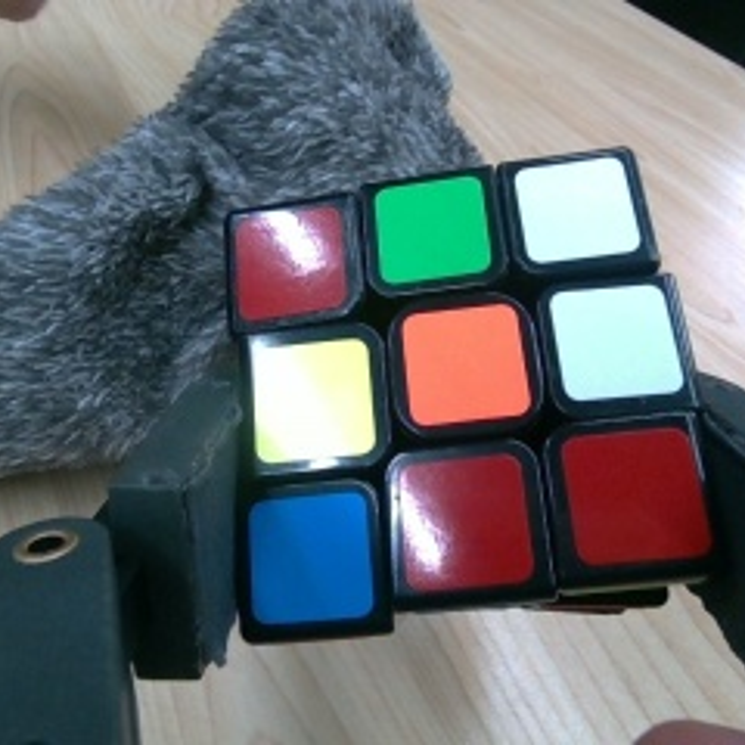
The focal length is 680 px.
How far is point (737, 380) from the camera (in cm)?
24.7
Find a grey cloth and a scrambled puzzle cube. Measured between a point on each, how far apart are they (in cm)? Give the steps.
Grey cloth: pixel (13, 370), depth ~ 16.1 cm
Scrambled puzzle cube: pixel (473, 476), depth ~ 8.3 cm
Offset across the image ~ 10.2 cm
Depth offset = 16.1 - 8.3 = 7.8 cm
Straight-line distance = sqrt(offset across the image**2 + depth offset**2) = sqrt(10.2**2 + 7.8**2) = 12.8 cm
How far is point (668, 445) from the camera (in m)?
0.082
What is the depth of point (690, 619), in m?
0.177
